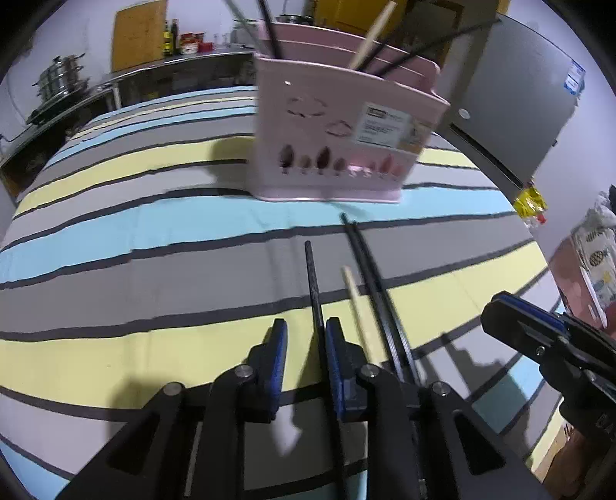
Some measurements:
For this image, determine the depth of point [135, 101]. 0.818 meters.
Point [143, 220] — depth? 0.150 meters.
Give the pixel coordinates of a wooden chopstick. [354, 296]
